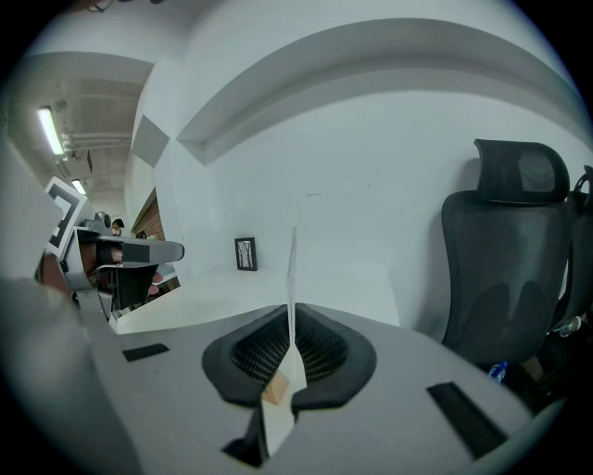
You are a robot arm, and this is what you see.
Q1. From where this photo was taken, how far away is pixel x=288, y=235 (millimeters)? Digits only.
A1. 530

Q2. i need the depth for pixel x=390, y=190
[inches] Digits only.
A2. 13.6

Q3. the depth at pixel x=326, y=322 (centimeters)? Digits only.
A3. 7.7

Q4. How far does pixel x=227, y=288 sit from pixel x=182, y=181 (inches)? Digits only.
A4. 22.1

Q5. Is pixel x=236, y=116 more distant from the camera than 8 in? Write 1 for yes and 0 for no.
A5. 1

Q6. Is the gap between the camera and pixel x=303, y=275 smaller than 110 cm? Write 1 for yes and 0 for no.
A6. 1

